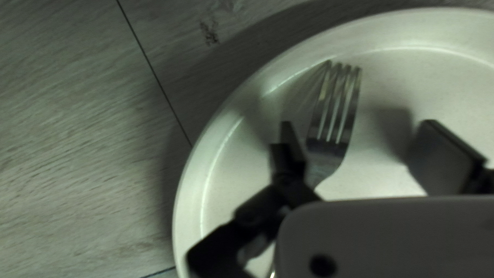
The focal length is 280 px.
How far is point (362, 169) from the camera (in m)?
0.165
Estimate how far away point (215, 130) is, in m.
0.149
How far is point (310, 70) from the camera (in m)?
0.151
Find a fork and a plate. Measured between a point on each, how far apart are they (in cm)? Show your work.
Fork: at (335, 109), depth ≈ 14.9 cm
Plate: at (419, 48), depth ≈ 14.5 cm
Gap across the image ≈ 5.3 cm
Depth gap = 14.9 - 14.5 = 0.4 cm
Straight-line distance = √(gap across the image² + depth gap²) = √(5.3² + 0.4²) = 5.3 cm
